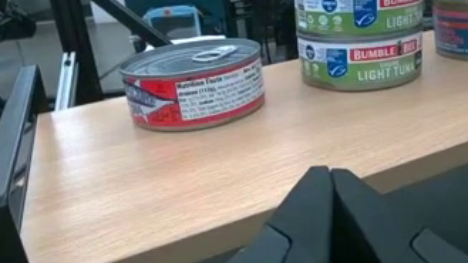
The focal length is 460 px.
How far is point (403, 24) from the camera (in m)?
0.278
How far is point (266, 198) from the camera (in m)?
0.179
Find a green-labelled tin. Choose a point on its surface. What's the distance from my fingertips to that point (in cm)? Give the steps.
Where the fingertips would meet: at (333, 185), depth ≈ 10.9 cm
Green-labelled tin: at (374, 63), depth ≈ 28.0 cm
Ahead = object depth − fingertip depth = 28.0 − 10.9 = 17.1 cm
Right of the fingertips ≈ 4.2 cm
Down from the fingertips ≈ -4.5 cm
Straight-line distance = √(ahead² + right² + down²) = √(17.1² + 4.2² + (-4.5)²) = 18.2 cm
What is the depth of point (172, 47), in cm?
31.2
